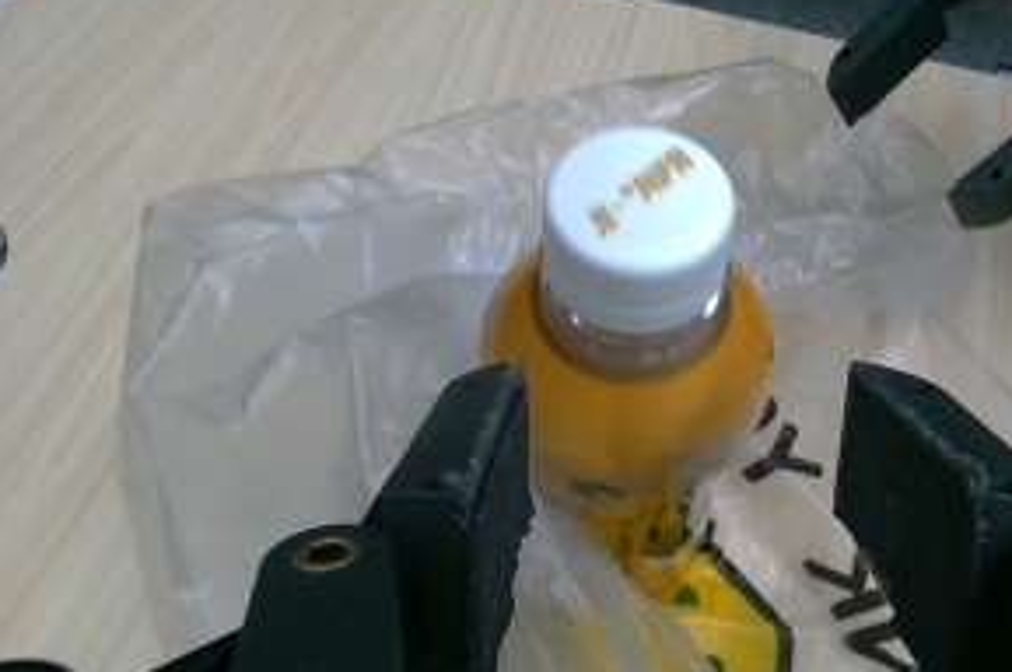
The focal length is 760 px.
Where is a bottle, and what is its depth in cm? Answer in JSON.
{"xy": [628, 316], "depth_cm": 11.9}
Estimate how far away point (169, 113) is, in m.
0.345
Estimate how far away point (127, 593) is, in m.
0.245
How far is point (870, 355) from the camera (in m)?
0.293
